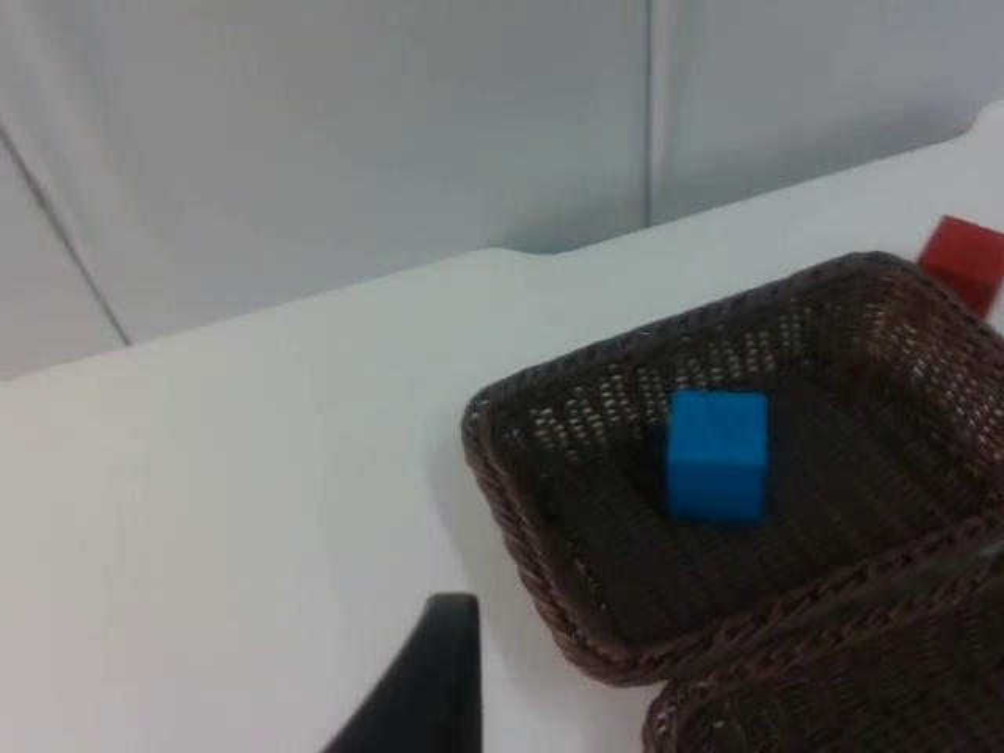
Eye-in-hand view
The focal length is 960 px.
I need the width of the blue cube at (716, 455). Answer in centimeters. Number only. 4.9
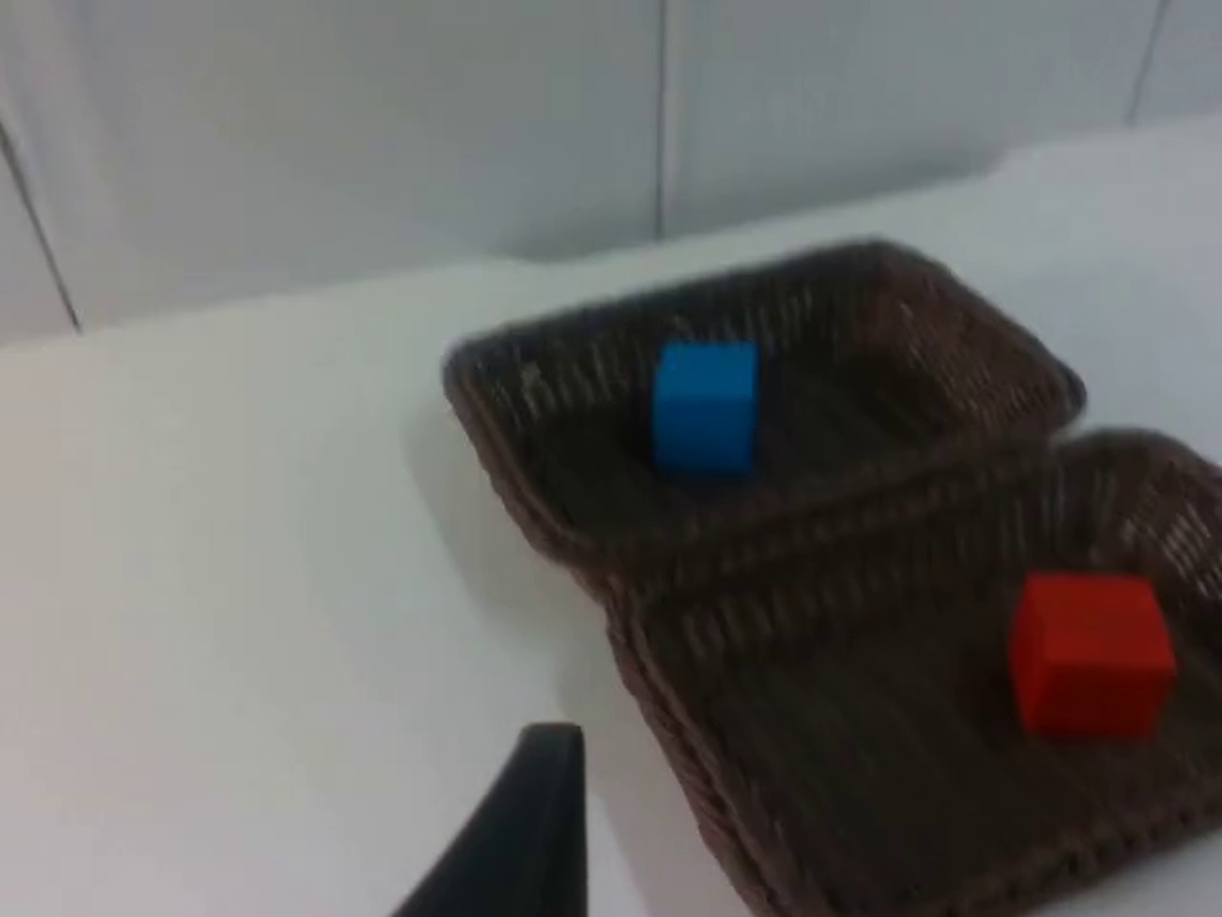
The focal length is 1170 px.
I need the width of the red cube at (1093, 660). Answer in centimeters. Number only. 6.6
